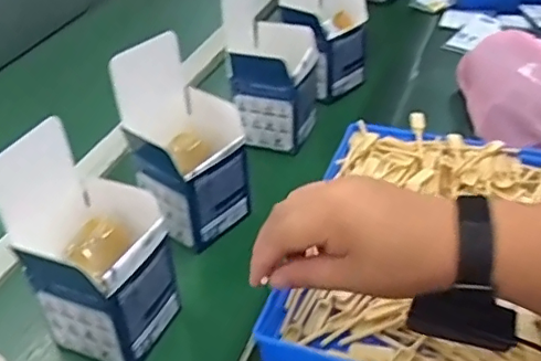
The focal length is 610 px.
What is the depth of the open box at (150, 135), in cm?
58.7
